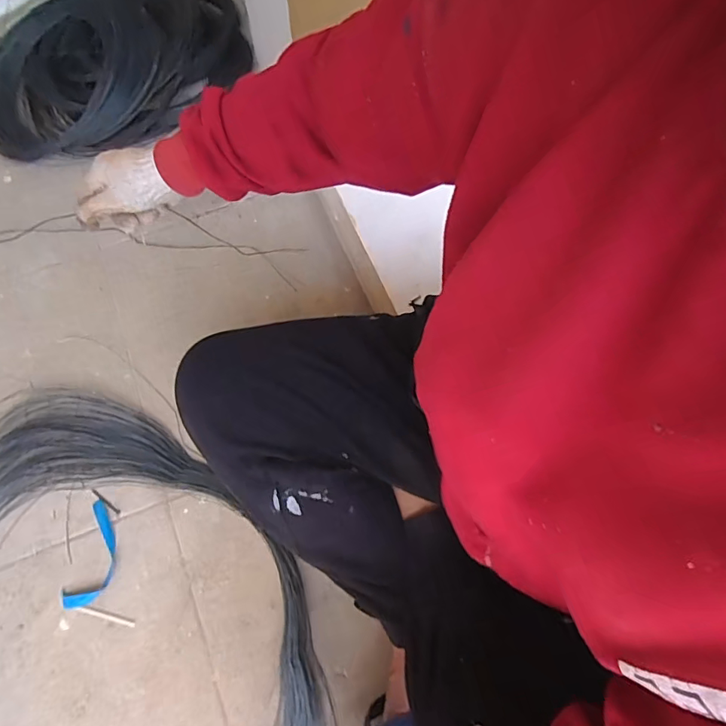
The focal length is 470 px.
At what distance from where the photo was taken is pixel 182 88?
27.74 inches

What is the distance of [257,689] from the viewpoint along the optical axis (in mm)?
541

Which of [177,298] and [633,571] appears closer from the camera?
[633,571]

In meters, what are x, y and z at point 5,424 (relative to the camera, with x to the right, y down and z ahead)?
(-0.459, 0.079, 0.573)

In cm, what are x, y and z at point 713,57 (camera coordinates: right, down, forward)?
(10.6, -9.3, 14.8)

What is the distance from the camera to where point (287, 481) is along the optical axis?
437 mm

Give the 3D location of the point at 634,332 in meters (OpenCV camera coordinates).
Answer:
(0.105, -0.012, 0.194)

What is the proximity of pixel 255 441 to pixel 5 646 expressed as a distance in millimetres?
418

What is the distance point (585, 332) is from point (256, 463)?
308 mm

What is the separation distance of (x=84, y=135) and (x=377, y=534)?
2.261 feet

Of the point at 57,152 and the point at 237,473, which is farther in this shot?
the point at 57,152

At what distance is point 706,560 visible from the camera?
7.83 inches

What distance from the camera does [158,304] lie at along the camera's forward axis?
65.0cm

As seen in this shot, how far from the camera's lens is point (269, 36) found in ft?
2.066

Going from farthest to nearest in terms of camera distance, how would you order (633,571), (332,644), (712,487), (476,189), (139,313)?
(139,313) → (332,644) → (476,189) → (633,571) → (712,487)

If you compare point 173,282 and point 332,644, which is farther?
point 173,282

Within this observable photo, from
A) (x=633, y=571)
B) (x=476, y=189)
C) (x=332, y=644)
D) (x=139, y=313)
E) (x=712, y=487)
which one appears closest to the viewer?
(x=712, y=487)

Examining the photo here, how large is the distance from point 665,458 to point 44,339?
27.45 inches

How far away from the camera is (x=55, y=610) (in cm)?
54.1

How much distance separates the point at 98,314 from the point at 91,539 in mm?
294

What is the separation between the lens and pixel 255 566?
57.3cm

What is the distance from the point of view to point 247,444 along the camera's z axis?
42.1 centimetres

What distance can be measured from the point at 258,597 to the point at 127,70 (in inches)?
29.34
